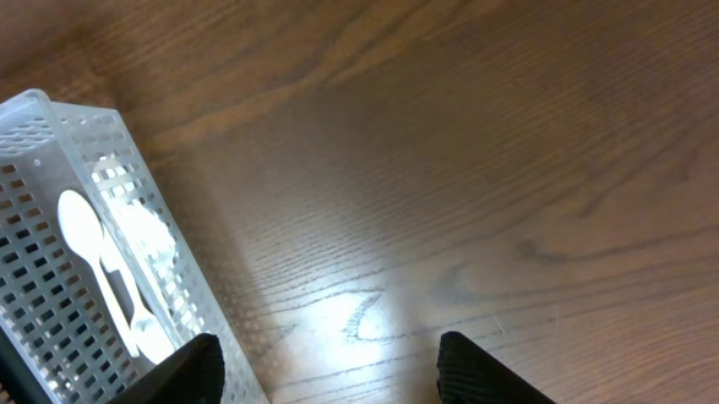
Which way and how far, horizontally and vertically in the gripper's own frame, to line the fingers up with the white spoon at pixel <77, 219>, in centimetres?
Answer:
22.2 centimetres left; 7.7 centimetres down
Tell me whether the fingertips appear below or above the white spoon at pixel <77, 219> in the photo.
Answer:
below
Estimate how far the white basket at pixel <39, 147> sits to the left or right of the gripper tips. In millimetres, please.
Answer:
248 millimetres left
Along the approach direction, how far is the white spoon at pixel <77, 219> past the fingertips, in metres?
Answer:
0.248 metres
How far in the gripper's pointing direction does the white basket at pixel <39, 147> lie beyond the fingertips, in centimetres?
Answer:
26.2 centimetres
